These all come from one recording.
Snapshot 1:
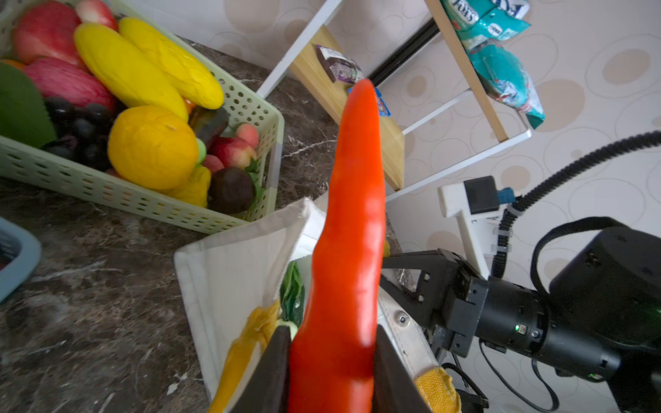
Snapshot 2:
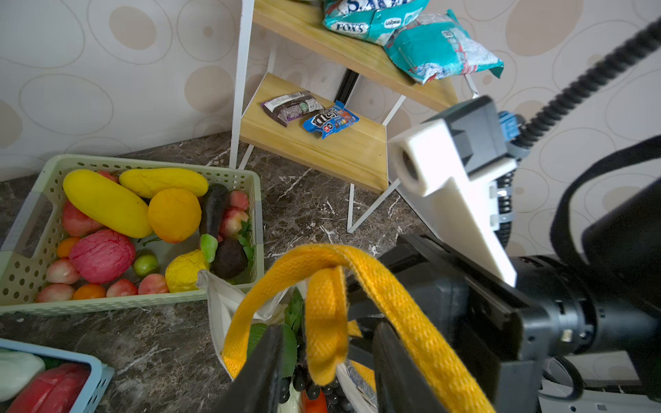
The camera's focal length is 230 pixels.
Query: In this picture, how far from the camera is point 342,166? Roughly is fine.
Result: Approximately 17 inches
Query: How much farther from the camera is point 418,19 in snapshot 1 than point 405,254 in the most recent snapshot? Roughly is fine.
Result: 18 inches
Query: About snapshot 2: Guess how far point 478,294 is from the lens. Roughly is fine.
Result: Approximately 5 inches
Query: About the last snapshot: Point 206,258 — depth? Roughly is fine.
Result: Approximately 14 inches
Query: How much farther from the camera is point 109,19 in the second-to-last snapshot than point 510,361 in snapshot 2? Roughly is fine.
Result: 6 inches
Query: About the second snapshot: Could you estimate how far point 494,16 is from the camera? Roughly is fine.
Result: Approximately 18 inches
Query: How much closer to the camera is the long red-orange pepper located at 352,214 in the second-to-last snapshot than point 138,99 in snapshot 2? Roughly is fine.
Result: 14 inches
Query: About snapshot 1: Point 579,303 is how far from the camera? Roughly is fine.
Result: Approximately 7 inches
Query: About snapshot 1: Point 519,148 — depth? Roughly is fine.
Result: Approximately 22 inches
